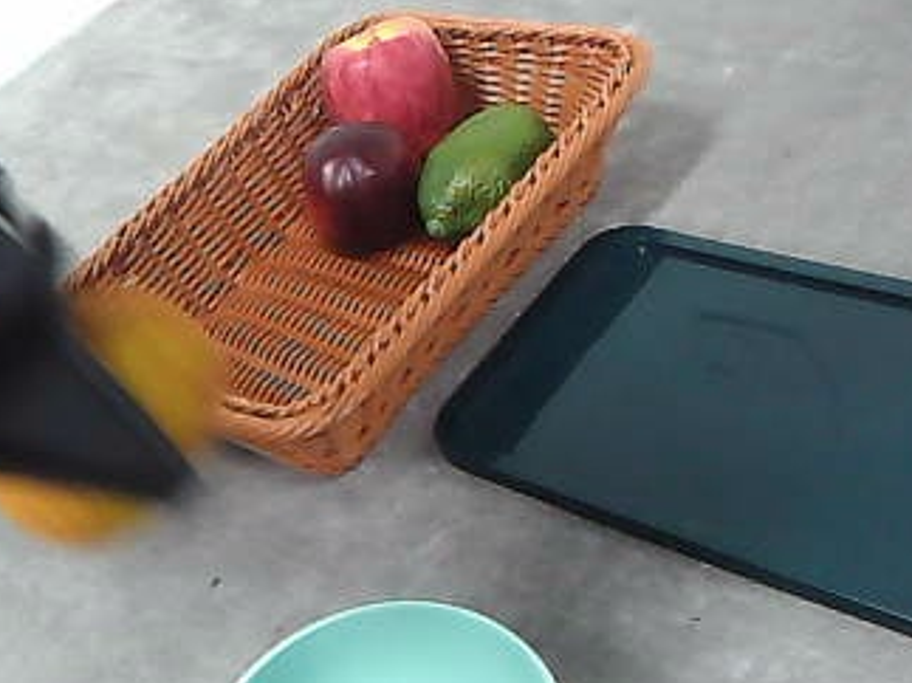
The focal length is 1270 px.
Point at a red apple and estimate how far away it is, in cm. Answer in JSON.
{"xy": [388, 77], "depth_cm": 63.9}
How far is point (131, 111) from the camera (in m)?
0.844
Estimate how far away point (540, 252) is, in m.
0.621
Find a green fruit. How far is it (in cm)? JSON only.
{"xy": [489, 150], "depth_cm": 59.0}
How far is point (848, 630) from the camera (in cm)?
43.8
